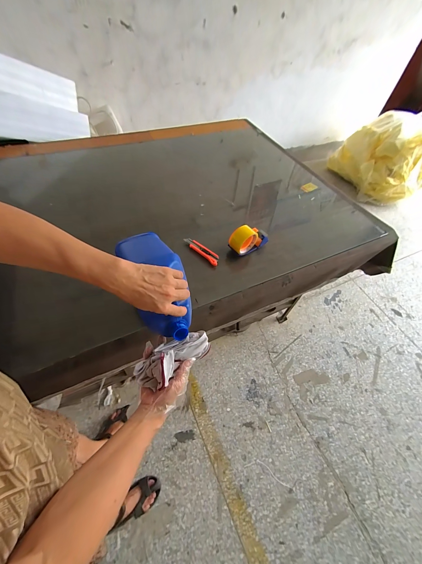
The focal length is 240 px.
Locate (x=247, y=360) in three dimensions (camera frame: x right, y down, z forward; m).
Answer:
(0.221, 0.480, 1.434)

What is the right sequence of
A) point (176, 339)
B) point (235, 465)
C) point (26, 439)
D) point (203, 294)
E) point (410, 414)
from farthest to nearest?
point (410, 414), point (235, 465), point (203, 294), point (176, 339), point (26, 439)

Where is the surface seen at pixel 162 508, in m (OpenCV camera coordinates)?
(-0.209, 0.970, 1.010)

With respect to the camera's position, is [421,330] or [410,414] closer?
[410,414]

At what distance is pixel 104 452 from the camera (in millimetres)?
379

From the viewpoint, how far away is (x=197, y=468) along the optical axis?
1.104 meters

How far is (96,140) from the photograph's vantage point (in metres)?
1.247

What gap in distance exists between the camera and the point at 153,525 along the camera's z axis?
0.984 metres

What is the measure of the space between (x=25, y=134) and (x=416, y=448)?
2.480 m

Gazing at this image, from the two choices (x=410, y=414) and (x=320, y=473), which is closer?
(x=320, y=473)

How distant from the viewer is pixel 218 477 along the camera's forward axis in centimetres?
108.9

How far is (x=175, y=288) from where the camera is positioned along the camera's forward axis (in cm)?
41.3

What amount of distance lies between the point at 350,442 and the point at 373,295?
1121 mm

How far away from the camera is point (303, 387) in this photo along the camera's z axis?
1.370 meters

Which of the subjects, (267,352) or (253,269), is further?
(267,352)

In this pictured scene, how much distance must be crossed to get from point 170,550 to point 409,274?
8.206 ft

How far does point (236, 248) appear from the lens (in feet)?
2.652

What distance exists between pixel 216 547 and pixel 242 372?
718 mm

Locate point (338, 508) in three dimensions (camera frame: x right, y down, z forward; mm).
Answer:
(576, 1017, 1059)

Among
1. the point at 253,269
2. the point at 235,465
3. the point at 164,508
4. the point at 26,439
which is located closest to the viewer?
the point at 26,439

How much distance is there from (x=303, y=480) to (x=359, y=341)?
3.017 ft

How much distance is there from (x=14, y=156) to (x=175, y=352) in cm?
117.0

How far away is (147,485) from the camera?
40.03 inches
